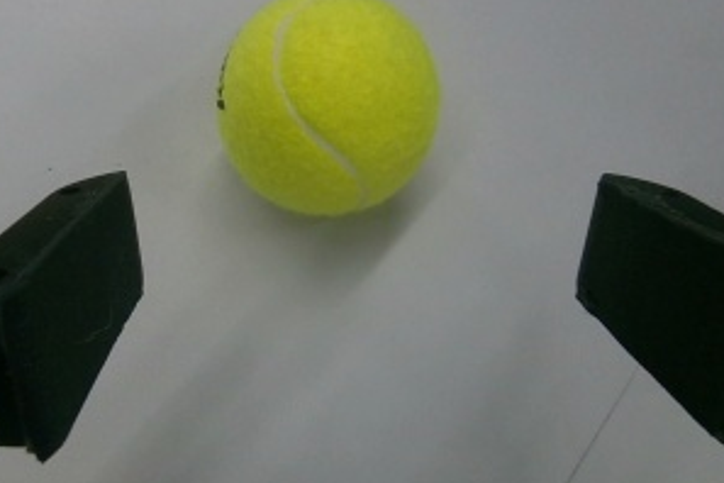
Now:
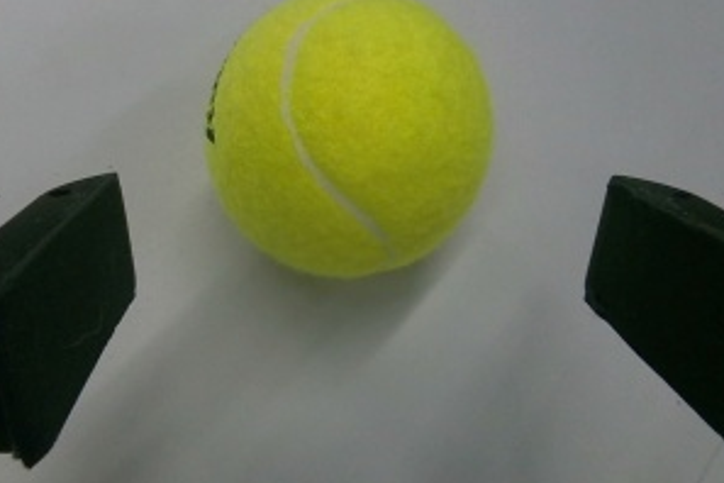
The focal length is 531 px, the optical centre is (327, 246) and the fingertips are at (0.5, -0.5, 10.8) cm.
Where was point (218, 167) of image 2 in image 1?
[228, 127]
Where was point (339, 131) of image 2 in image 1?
[317, 91]
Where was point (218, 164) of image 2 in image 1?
[228, 125]
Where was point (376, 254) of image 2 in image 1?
[352, 187]
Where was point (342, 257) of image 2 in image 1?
[326, 191]
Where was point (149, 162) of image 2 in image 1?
[169, 140]
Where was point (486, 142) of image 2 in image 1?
[432, 99]
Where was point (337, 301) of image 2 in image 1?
[327, 241]
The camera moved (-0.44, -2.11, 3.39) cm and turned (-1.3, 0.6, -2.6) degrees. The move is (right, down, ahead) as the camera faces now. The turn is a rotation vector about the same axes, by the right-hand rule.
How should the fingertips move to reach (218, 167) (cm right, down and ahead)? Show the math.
Match in image 1: (228, 127)
Lens distortion: small
Without the rotation = (228, 127) rotated by (1.3, -0.6, 2.6) degrees = (227, 109)
Disparity in y = 109 - 167 = -58 px
Pixels from centre = 109 - 246 = -137 px
Depth = (focal length * move down - pixels from centre * move ahead) / disparity = (531 * (-2.11) - (-137) * 3.39) / (-58) = (-1120.41 - (-464.43)) / (-58) = -655.98 / (-58) = 11.3 cm
Right of the camera = (x - centre x) * depth / focal length = (218 - 327) * 11.3 / 531 = -2.3 cm
Down from the camera = (y - centre y) * depth / focal length = (167 - 246) * 11.3 / 531 = -1.7 cm
Offset = (right, down, depth) - fingertips = (-2.3, -1.7, 11.3) - (0.5, -0.5, 10.8) = (-2.8, -1.2, 0.5) cm
Between the fingers? maybe
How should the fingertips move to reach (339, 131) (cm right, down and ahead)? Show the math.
Match in image 1: (317, 91)
Lens distortion: small
Without the rotation = (317, 91) rotated by (1.3, -0.6, 2.6) degrees = (319, 77)
Disparity in y = 77 - 131 = -54 px
Pixels from centre = 77 - 246 = -169 px
Depth = (focal length * move down - pixels from centre * move ahead) / disparity = (531 * (-2.11) - (-169) * 3.39) / (-54) = (-1120.41 - (-572.91)) / (-54) = -547.5 / (-54) = 10.1 cm
Right of the camera = (x - centre x) * depth / focal length = (339 - 327) * 10.1 / 531 = 0.2 cm
Down from the camera = (y - centre y) * depth / focal length = (131 - 246) * 10.1 / 531 = -2.2 cm
Offset = (right, down, depth) - fingertips = (0.2, -2.2, 10.1) - (0.5, -0.5, 10.8) = (-0.3, -1.7, -0.7) cm
Between the fingers? no
